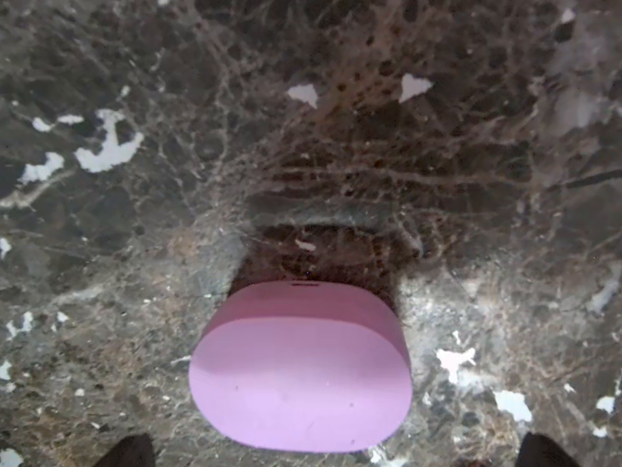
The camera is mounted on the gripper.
* **the lilac charging case at <299, 362> grasp width:** 57mm.
* **sensor-to-lilac charging case at <299, 362> distance:** 109mm.
